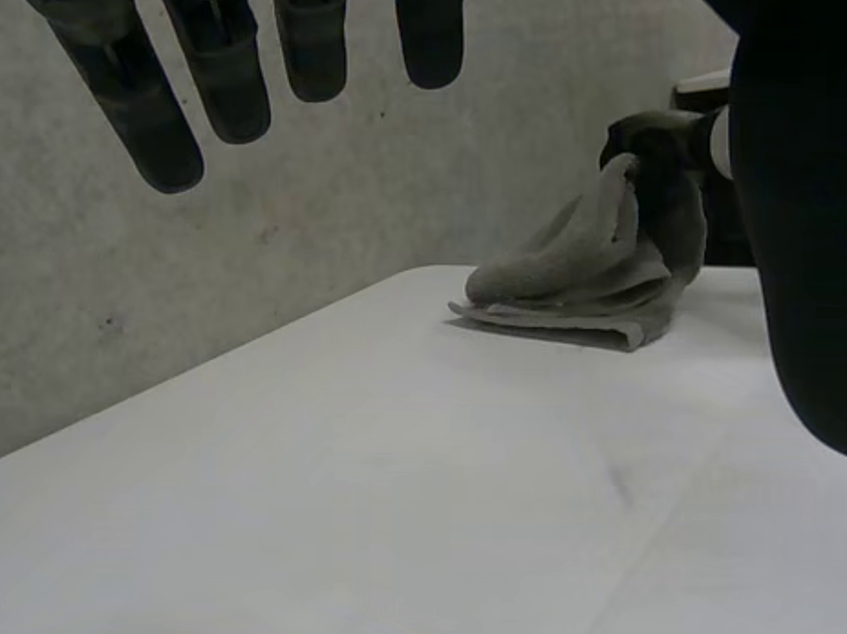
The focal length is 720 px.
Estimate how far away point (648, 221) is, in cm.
62.7
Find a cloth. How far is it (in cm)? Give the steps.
Position in the image: (610, 265)
Edges: (534, 332), (700, 194)
Apparent span = √((700 - 534)² + (332 - 194)²) = 216 px
Physical span ≈ 18.6 cm
Distance from the camera = focal length · physical span / apparent span = 720 · 18.6 / 216 = 62.0 cm
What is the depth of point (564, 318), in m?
0.63
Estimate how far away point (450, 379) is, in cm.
60.2
